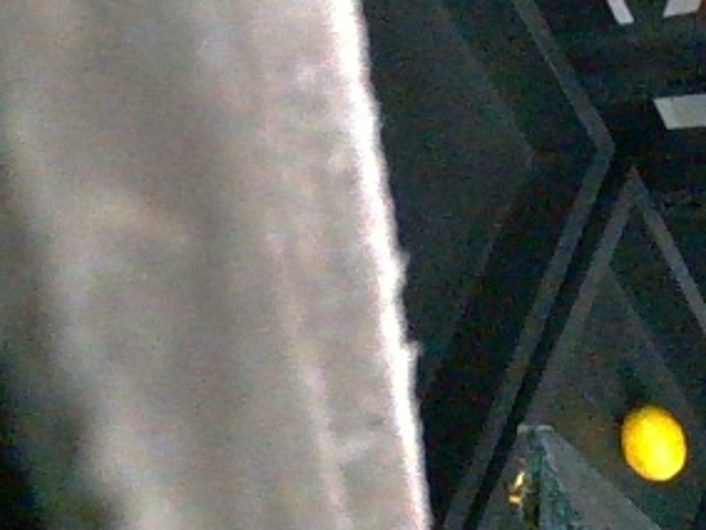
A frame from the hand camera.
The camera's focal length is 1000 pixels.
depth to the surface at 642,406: 114.5 centimetres
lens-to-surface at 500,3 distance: 87.4 centimetres
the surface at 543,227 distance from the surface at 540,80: 13.9 centimetres
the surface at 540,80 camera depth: 92.7 centimetres
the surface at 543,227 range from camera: 95.9 centimetres
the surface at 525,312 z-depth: 90.9 centimetres
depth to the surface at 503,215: 94.3 centimetres
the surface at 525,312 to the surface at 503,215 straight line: 9.7 centimetres
